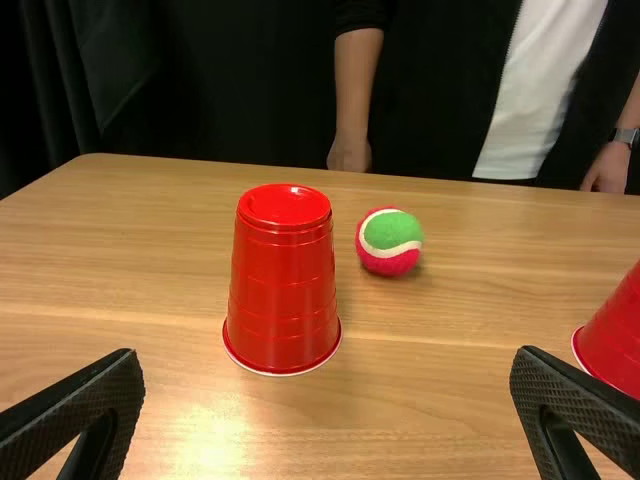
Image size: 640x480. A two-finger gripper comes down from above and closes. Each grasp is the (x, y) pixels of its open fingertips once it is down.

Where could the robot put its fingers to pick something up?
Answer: [[216, 247], [346, 250]]

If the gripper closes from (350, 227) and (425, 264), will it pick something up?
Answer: Yes

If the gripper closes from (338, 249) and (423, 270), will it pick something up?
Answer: No

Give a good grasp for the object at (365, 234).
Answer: [[342, 233], [434, 255]]

